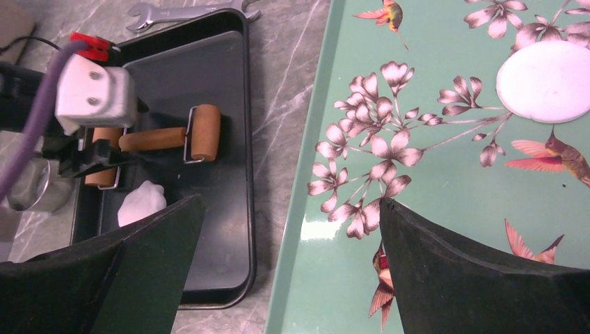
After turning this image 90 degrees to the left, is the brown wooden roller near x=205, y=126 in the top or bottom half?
bottom
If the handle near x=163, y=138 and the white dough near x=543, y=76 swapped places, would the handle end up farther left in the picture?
no
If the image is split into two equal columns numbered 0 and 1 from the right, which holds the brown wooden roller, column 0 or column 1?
column 1
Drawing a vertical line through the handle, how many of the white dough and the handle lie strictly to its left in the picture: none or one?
none
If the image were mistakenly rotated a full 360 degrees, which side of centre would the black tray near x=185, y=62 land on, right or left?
left
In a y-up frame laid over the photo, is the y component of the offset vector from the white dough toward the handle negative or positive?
negative
